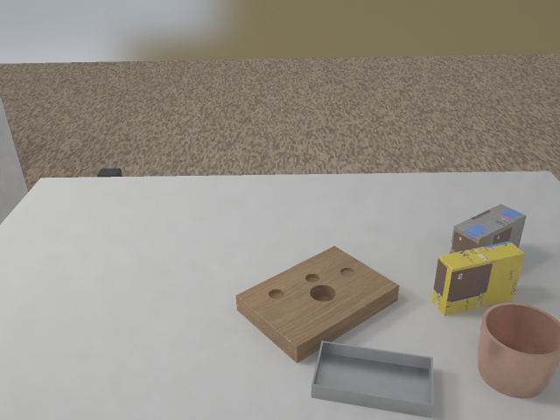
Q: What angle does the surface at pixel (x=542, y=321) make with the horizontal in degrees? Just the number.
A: 89
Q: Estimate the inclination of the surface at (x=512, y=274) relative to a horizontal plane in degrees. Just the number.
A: 90
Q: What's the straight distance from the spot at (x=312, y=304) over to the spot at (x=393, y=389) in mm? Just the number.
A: 160
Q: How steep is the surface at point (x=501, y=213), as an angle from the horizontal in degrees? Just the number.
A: 0
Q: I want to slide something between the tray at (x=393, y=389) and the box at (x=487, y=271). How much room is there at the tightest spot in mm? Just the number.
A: 106
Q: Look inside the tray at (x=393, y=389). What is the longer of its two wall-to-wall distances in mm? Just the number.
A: 134
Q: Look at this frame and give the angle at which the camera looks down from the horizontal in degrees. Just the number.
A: 30
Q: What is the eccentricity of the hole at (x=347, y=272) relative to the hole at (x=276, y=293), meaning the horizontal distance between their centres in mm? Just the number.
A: 118
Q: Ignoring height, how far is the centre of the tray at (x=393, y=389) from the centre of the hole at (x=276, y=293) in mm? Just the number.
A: 183
